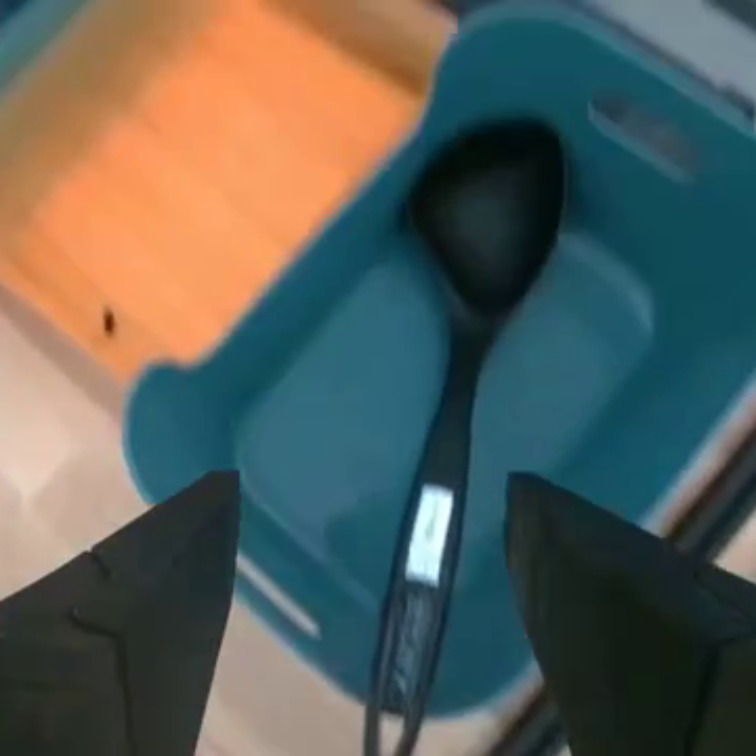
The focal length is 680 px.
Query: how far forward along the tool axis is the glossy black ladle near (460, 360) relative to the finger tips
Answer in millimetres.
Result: 237 millimeters.
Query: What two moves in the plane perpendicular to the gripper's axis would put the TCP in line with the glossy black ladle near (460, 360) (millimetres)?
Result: The gripper should go 63 millimeters right and 56 millimeters down.
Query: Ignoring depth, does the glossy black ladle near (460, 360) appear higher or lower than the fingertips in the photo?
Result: The glossy black ladle near (460, 360) is higher in the photo.
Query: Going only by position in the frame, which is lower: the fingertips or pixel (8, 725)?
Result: Pixel (8, 725) is lower in the frame.
